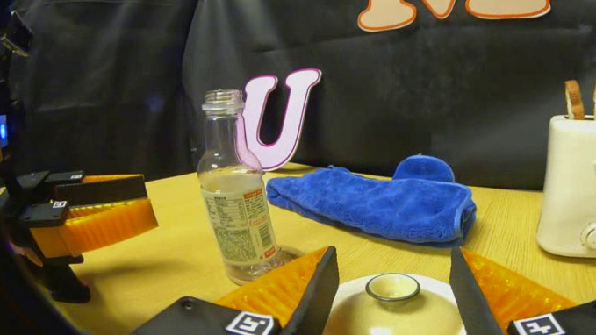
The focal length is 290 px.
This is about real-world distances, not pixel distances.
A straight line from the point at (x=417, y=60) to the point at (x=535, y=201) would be 37.9 centimeters long.
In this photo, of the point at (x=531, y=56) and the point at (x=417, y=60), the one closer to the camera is the point at (x=531, y=56).
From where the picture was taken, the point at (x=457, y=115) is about 45.7 centimeters away.
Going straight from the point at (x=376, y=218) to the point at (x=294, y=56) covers 55.6 centimeters.
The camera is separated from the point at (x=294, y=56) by 70.0 centimeters.
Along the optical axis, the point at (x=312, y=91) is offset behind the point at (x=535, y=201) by 34.4 centimeters.
